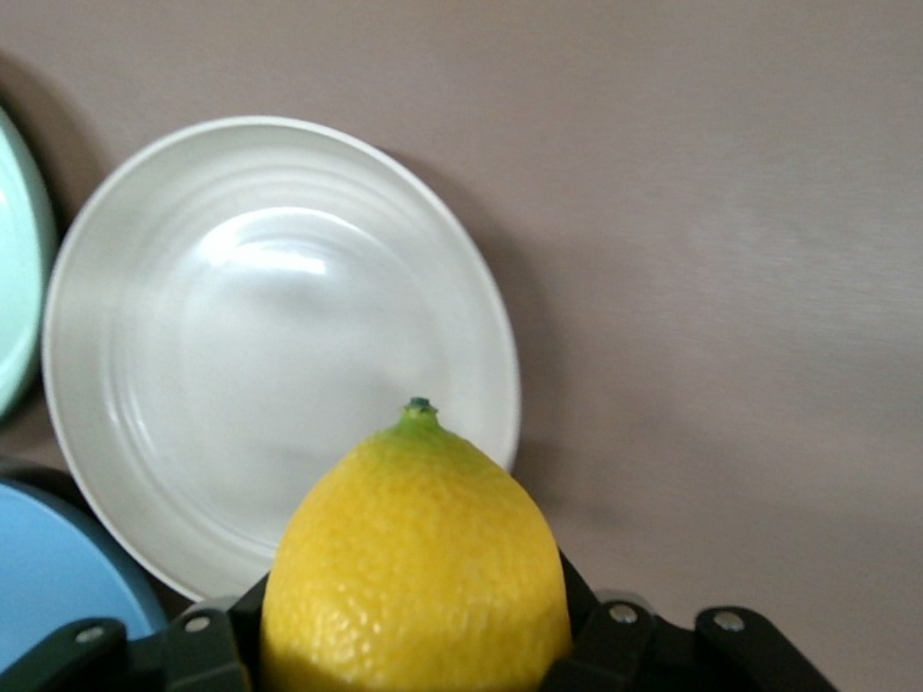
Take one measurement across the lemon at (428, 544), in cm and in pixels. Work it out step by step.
Physical size: about 5.6 cm
Opposite edges: (280, 544), (555, 544)
Size in pixels = 555 - 280 = 275 px
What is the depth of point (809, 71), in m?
0.184
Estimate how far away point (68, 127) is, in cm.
24.0
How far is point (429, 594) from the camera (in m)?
0.094
